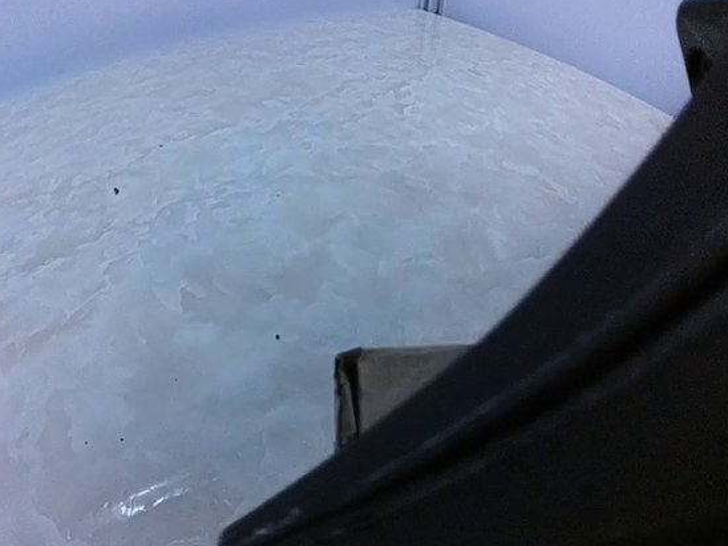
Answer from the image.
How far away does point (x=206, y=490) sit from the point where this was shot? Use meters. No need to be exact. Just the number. 0.13
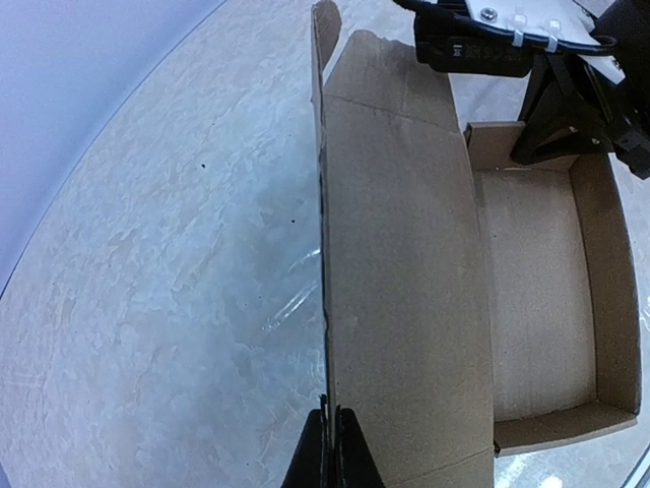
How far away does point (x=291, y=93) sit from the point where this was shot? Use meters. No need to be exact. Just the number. 0.34
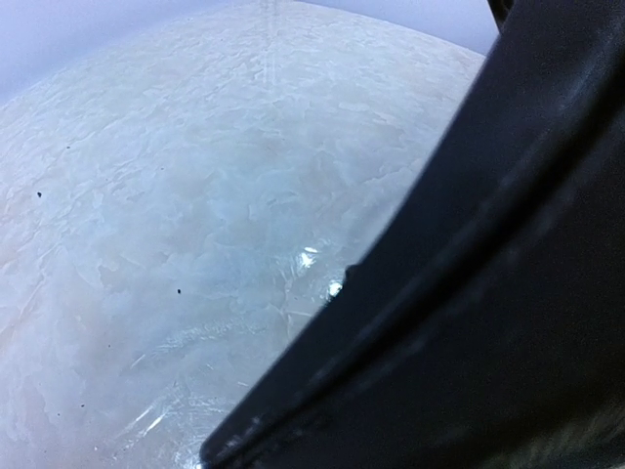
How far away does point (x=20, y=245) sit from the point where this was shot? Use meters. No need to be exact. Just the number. 0.16
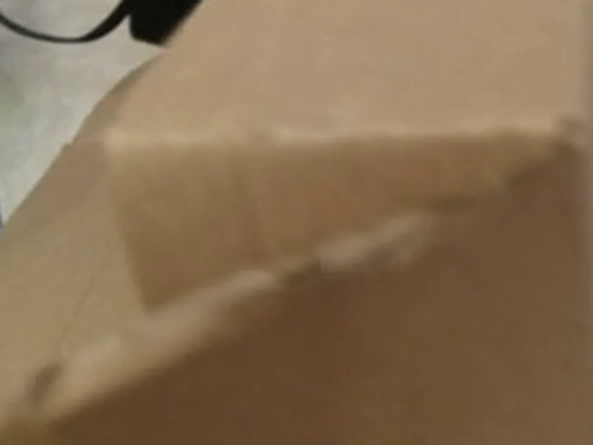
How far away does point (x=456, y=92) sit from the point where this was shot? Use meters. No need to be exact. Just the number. 0.09
